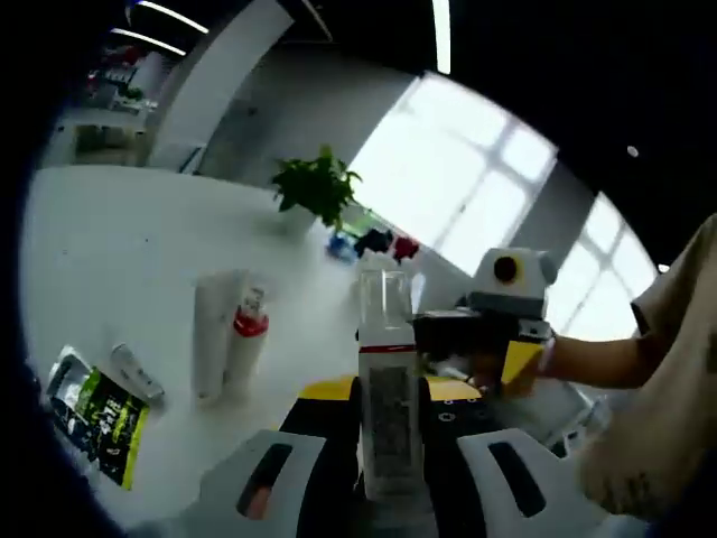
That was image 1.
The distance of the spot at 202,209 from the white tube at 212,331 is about sixty-nine centimetres.
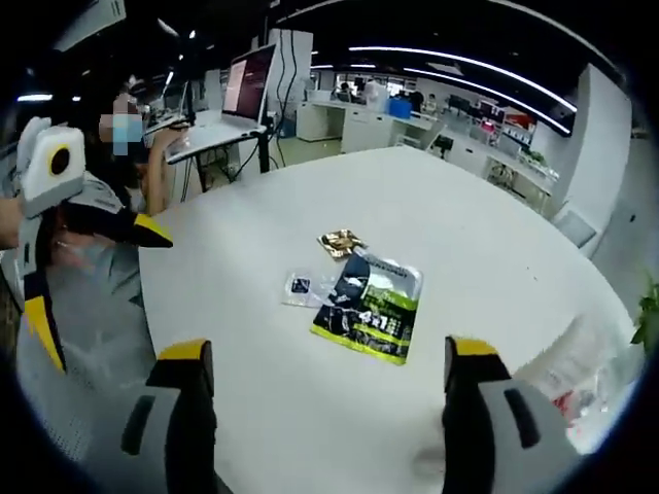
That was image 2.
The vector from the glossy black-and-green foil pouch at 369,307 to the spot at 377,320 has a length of two centimetres.
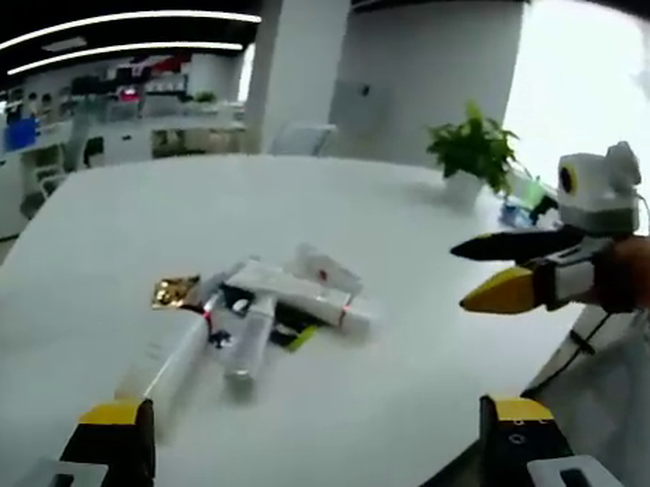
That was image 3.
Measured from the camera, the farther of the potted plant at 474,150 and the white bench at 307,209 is the potted plant.
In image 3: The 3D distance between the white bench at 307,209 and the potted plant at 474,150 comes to sixty-eight centimetres.
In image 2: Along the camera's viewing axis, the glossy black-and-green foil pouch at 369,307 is twenty-six centimetres out.
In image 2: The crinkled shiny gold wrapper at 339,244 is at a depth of thirty-six centimetres.
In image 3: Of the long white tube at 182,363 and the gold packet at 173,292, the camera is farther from the gold packet.
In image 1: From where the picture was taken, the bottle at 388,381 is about ten centimetres away.
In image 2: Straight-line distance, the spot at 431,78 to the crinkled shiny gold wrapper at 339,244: five hundred eighty-nine centimetres.
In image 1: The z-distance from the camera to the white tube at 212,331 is sixteen centimetres.
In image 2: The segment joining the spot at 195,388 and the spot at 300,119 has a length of three hundred ninety-three centimetres.
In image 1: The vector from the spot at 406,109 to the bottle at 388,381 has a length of two hundred sixty-two centimetres.
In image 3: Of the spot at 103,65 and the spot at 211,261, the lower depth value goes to the spot at 211,261.
